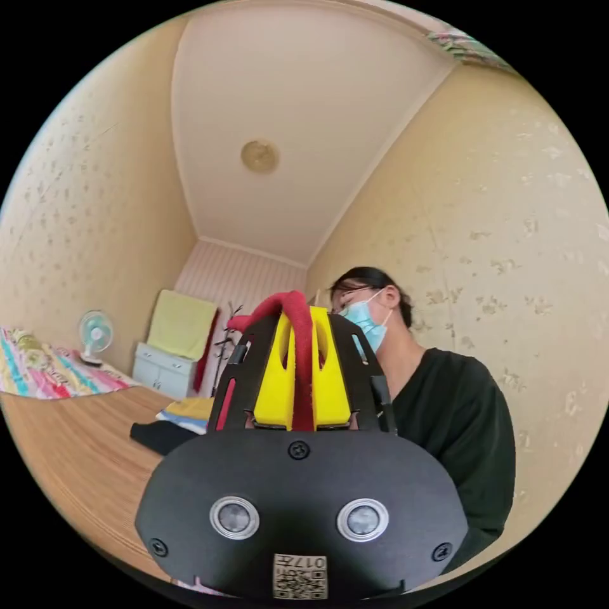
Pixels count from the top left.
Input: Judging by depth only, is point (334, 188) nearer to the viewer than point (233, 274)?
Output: Yes.
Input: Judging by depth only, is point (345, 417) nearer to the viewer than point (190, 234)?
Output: Yes.
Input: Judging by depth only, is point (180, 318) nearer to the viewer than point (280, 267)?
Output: Yes.
